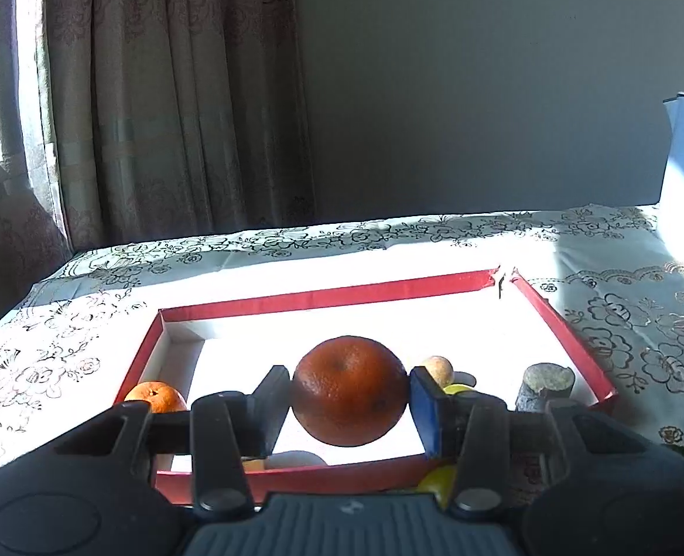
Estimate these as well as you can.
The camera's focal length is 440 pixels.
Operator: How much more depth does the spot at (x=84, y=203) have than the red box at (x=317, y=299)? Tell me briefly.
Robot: 10.3 in behind.
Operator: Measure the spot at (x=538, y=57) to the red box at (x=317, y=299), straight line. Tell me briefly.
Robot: Approximately 43.5 in.
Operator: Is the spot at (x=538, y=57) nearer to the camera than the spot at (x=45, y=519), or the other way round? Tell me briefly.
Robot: The spot at (x=45, y=519), by the look of it.
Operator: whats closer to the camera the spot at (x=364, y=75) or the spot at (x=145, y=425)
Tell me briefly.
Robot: Going with the spot at (x=145, y=425).
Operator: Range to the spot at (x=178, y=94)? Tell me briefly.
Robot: Looks like 31.3 in.
